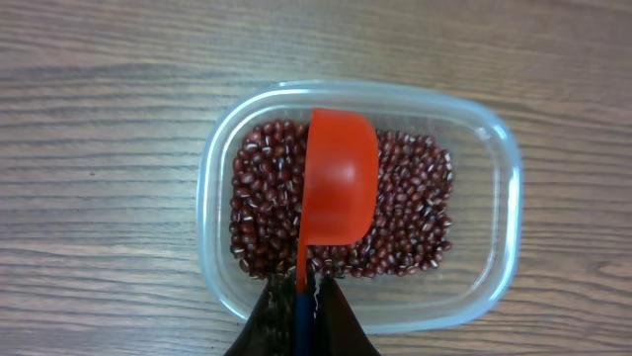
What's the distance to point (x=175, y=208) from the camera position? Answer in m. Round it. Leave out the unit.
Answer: 0.21
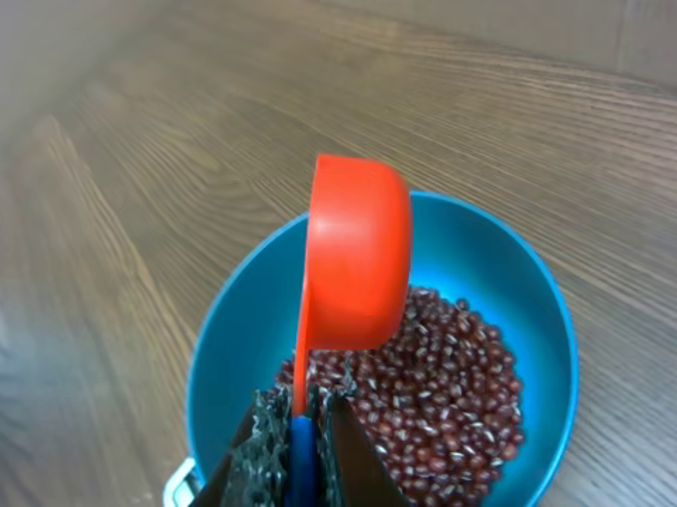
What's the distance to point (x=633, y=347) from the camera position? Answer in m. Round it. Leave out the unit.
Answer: 0.25
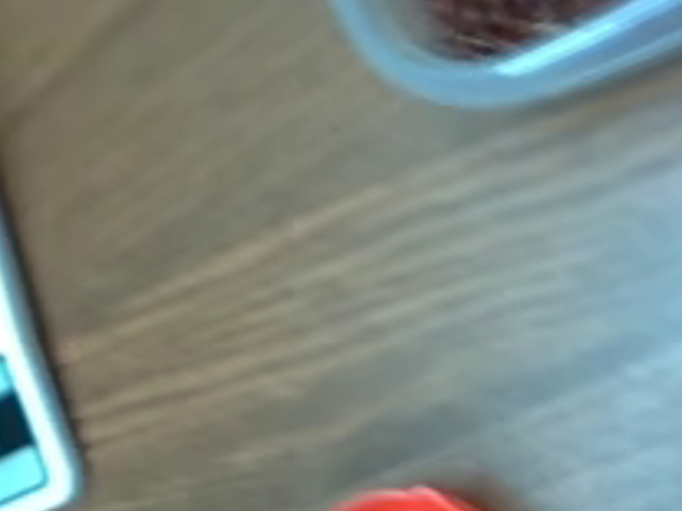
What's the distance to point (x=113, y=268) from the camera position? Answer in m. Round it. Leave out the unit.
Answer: 0.40
